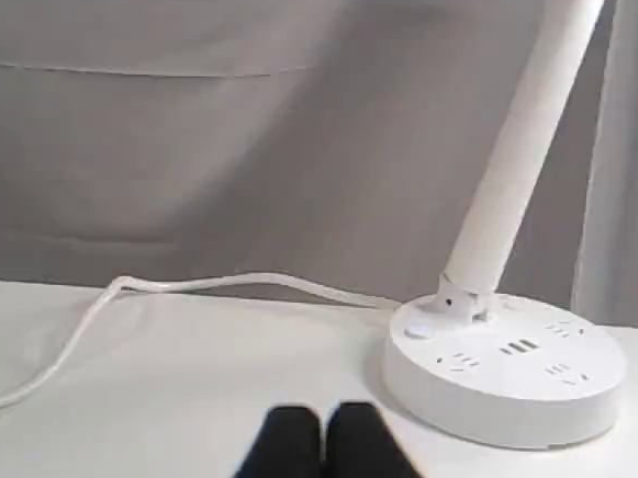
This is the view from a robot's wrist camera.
Query: What's the range from the camera to point [104, 444]? Reply in plain English.
Result: Somewhere near 52.0 cm.
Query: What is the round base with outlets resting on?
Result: A white tabletop
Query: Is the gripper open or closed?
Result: The gripper looks closed, with its two dark fingertips together.
Query: point [259, 156] or the lamp at pixel [504, 370] nearer to camera
Reply in plain English.
Result: The lamp at pixel [504, 370] is closest.
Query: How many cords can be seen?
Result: There is one cord in view.
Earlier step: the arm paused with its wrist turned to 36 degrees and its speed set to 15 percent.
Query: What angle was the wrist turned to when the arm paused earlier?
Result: 36 degrees
